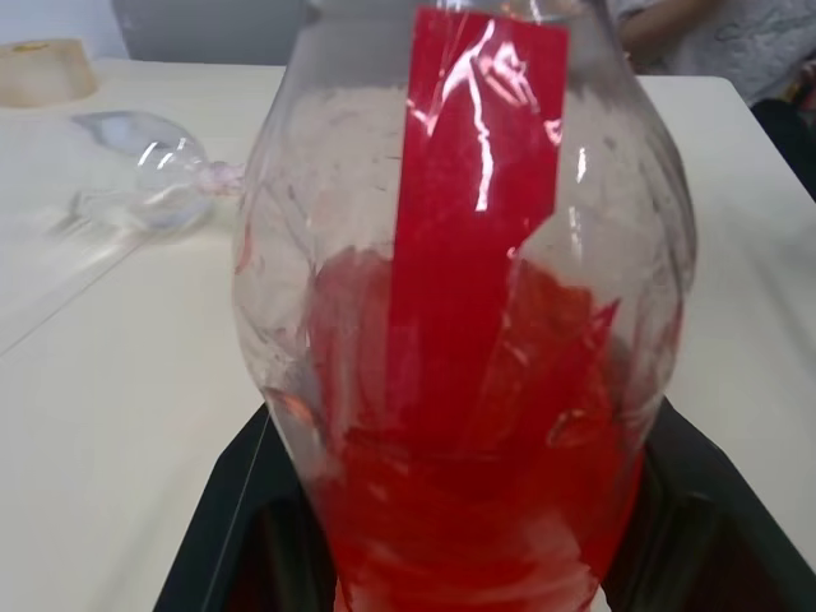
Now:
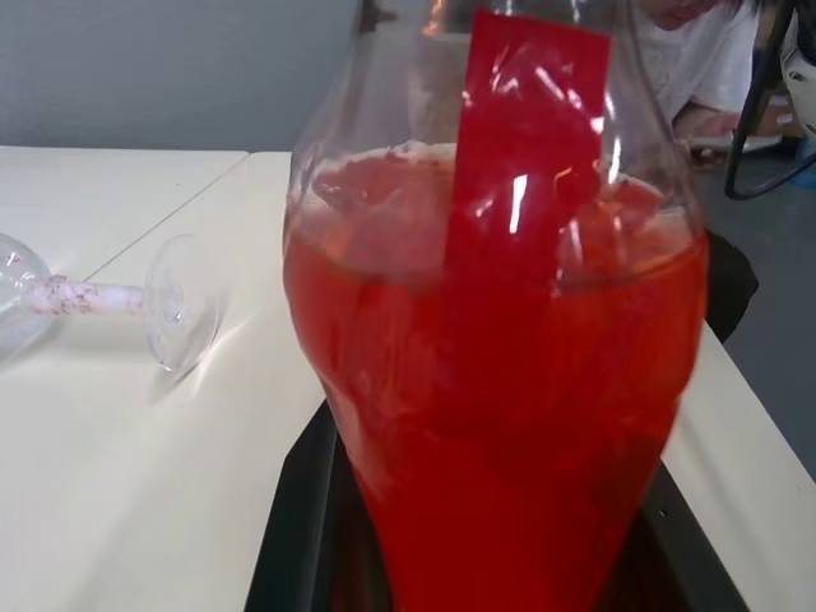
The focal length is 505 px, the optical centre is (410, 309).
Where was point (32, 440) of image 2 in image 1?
[203, 300]
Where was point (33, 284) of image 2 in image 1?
[200, 167]
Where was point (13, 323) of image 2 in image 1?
[180, 203]
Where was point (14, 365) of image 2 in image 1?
[180, 241]
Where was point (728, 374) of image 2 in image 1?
out of view
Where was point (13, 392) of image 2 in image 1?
[182, 262]
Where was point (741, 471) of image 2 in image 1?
out of view
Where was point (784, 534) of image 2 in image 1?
out of view
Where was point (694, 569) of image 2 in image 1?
on the gripper
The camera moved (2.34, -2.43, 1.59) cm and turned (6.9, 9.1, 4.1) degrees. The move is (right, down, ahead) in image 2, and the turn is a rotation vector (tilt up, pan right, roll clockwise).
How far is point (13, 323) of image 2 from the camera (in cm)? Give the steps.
In image 1: (180, 203)
Lens distortion: too large to triangulate
Estimated depth ≈ 25.7 cm
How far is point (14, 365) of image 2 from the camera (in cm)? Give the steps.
In image 1: (180, 241)
Lens distortion: too large to triangulate
Estimated depth ≈ 26.1 cm
